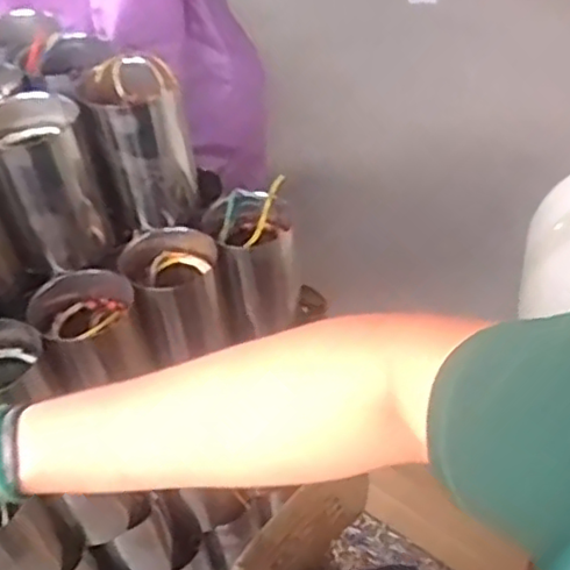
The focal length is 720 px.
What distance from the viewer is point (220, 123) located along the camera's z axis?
3.921 feet

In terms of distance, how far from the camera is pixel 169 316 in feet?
2.320

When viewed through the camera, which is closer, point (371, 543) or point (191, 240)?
point (191, 240)

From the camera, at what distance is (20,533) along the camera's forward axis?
687 millimetres

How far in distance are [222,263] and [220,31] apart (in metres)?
0.576

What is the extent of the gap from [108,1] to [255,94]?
11.03 inches

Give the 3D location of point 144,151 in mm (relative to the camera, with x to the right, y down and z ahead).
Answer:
(-128, -121, 697)

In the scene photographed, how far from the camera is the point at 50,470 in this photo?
43.8cm

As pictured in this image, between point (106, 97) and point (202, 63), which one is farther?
point (202, 63)

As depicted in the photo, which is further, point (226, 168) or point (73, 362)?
point (226, 168)

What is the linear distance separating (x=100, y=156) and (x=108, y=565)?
454 mm

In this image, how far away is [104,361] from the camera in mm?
669

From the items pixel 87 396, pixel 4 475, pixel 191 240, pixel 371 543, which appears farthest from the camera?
pixel 371 543

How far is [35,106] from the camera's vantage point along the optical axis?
2.195 ft

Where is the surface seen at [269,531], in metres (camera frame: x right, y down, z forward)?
(-0.020, 0.311, 0.882)

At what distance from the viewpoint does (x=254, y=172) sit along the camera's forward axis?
126.4 cm

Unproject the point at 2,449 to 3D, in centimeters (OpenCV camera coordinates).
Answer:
(-15.9, 9.4, 41.1)

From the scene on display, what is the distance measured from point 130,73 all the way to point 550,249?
723mm

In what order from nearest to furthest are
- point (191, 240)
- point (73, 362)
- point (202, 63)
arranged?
1. point (73, 362)
2. point (191, 240)
3. point (202, 63)

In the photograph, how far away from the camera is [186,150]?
0.729 metres

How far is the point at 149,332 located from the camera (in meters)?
0.693

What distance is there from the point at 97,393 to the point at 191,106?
791mm

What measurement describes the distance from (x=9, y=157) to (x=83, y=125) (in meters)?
0.069
